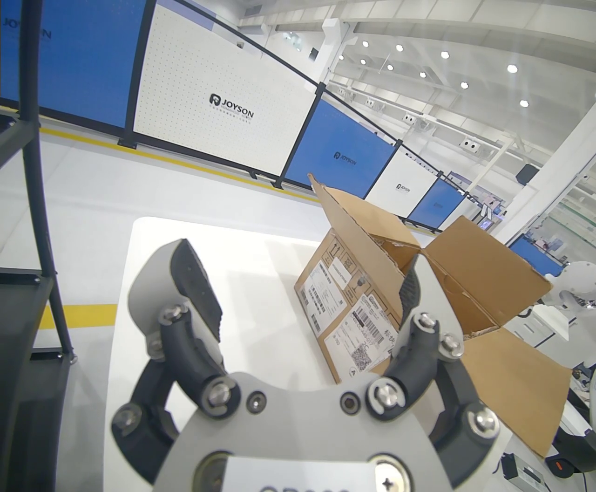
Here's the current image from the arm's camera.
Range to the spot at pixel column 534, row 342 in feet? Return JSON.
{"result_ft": 7.5}

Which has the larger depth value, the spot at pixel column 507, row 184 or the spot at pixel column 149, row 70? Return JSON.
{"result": "spot at pixel column 507, row 184"}

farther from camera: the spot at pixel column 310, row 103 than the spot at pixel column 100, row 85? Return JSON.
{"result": true}

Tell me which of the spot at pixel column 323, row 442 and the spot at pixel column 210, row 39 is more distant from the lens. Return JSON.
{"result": "spot at pixel column 210, row 39"}

